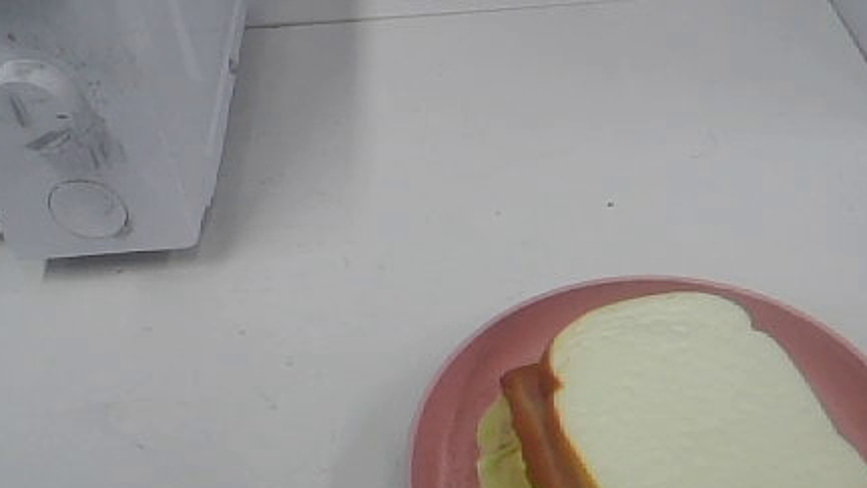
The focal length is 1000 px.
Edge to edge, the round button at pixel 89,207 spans 3.5 cm.
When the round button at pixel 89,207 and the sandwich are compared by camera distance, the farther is the round button.
